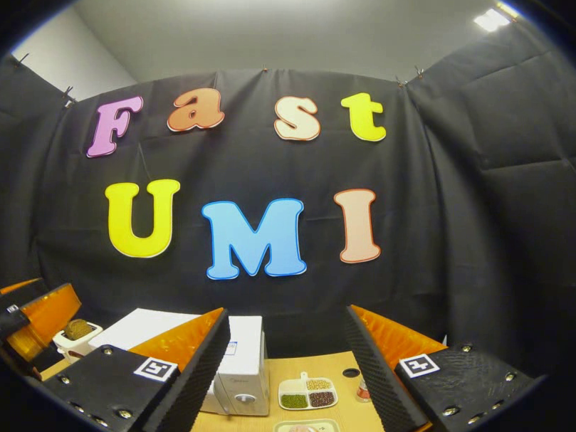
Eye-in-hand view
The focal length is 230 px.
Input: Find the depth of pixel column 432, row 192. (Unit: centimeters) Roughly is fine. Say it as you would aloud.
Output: Seventy-eight centimetres
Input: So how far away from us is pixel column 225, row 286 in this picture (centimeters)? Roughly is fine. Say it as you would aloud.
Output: Seventy-three centimetres
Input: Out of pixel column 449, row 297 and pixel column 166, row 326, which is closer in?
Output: Pixel column 166, row 326
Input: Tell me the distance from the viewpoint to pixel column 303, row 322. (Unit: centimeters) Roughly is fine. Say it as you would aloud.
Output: Seventy-four centimetres
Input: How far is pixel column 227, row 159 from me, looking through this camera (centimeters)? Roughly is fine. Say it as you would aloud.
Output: Seventy-seven centimetres
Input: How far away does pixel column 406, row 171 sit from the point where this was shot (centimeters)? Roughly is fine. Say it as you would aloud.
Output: Eighty-three centimetres
